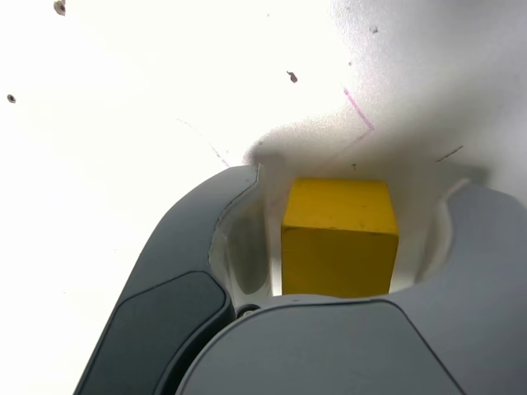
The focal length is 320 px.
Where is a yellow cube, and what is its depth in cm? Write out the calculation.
Pixel: (339, 238)
Endpoints: (281, 235), (398, 240)
Apparent span = sqrt((398 - 281)**2 + (240 - 235)**2) = 117 px
Physical span ~ 3.9 cm
Distance = focal length * physical span / apparent span = 320 * 3.9 / 117 = 10.7 cm
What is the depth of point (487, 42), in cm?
10.7
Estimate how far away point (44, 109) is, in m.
0.158
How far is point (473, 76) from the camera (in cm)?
11.3
